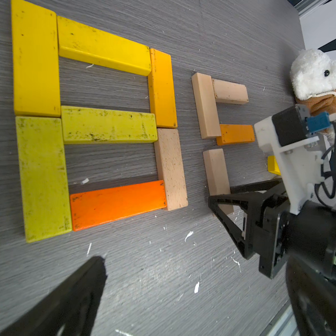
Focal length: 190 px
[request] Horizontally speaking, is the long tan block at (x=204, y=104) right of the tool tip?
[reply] yes
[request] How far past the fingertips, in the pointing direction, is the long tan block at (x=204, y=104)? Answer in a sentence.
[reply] Along the tool axis, the long tan block at (x=204, y=104) sits beyond the tool tip by 21.6 cm.
